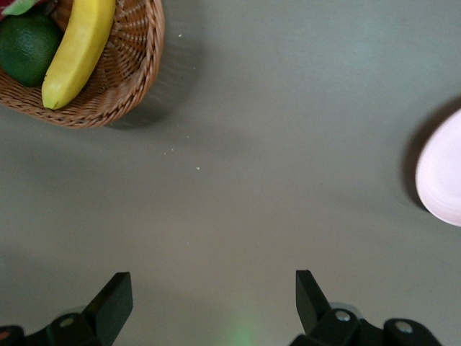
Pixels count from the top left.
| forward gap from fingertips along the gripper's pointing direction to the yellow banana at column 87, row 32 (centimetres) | 17.3 |
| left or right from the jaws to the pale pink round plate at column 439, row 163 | right |
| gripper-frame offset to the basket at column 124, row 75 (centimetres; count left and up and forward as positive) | [12.7, 16.4, 21.7] |
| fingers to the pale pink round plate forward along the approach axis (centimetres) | 22.3 |
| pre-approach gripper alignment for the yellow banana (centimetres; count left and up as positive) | [15.1, 20.1] |
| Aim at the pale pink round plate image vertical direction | up |
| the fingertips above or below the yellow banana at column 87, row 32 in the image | below |
